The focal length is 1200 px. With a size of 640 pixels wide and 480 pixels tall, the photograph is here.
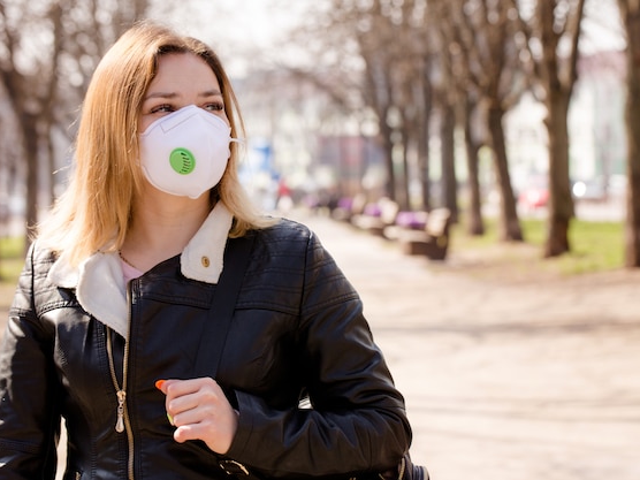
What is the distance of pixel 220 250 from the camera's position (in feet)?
8.02

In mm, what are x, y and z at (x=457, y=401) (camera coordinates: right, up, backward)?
(966, -1132, -8407)

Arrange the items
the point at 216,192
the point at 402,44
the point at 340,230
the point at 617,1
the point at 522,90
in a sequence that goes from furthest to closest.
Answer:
the point at 340,230 → the point at 402,44 → the point at 522,90 → the point at 617,1 → the point at 216,192

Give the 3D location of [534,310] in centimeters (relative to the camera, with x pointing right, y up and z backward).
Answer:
(246, -80, -1370)

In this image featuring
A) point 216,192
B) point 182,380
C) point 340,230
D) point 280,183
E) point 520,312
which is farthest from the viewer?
point 280,183

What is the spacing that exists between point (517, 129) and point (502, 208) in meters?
41.1

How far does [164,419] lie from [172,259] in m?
0.34

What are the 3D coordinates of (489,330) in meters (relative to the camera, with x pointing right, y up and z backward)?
(1.74, -0.93, -12.24)

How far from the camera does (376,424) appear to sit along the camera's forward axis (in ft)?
7.64

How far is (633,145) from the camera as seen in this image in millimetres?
15988

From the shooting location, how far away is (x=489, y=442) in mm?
7060

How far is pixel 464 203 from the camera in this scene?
2504 inches

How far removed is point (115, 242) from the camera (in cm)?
256

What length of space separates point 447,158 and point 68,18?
38.2 feet

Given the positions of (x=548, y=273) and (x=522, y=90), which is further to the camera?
(x=522, y=90)

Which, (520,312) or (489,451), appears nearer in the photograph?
(489,451)

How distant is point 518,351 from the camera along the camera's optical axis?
34.9ft

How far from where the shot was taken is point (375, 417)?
2.33 m

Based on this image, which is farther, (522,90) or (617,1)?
(522,90)

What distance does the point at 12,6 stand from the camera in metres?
24.5

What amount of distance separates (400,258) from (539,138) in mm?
32556

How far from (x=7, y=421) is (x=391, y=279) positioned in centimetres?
1657

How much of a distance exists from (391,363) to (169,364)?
8.00 meters
